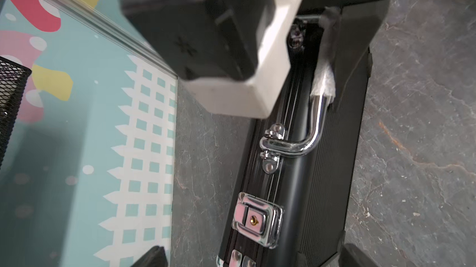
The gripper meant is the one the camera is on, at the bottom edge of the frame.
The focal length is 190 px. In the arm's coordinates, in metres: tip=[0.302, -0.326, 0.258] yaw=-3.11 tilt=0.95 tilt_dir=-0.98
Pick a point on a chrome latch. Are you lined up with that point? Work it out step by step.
Chrome latch: pixel (258, 215)
Spot straight below the gripper: (292, 244)
Error right in the image ≈ -0.016 m
Error up in the image ≈ 0.019 m
Image right, in the arm's axes = (cos(yaw), sin(yaw)) = (cos(-3.11), sin(-3.11)) = (-1.000, -0.032)
Image up, in the arm's axes = (-sin(yaw), cos(yaw)) = (0.032, -1.000)
Move = error right · image right + error up · image up = -0.016 · (-1.000, -0.032) + 0.019 · (0.032, -1.000) = (0.017, -0.018) m
Target = tip + move = (0.302, -0.326) + (0.017, -0.018) = (0.319, -0.344) m
Distance to move = √(0.017² + (-0.018)²) = 0.025 m
Lined up (within 0.02 m)? 0.025 ≥ 0.02, so no
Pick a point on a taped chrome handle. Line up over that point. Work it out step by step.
Taped chrome handle: pixel (287, 148)
Spot straight below the gripper: (292, 244)
Error right in the image ≈ 0.009 m, after correcting for the viewing angle (in raw pixels, the point is left of the landing spot)
Error up in the image ≈ 0.059 m
Image right, in the arm's axes = (cos(yaw), sin(yaw)) = (cos(-3.11), sin(-3.11)) = (-1.000, -0.032)
Image up, in the arm's axes = (-sin(yaw), cos(yaw)) = (0.032, -1.000)
Move = error right · image right + error up · image up = 0.009 · (-1.000, -0.032) + 0.059 · (0.032, -1.000) = (-0.007, -0.059) m
Target = tip + move = (0.302, -0.326) + (-0.007, -0.059) = (0.295, -0.385) m
Distance to move = √((-0.007)² + (-0.059)²) = 0.059 m
Lined up before the move (within 0.02 m)? 0.059 ≥ 0.02, so no
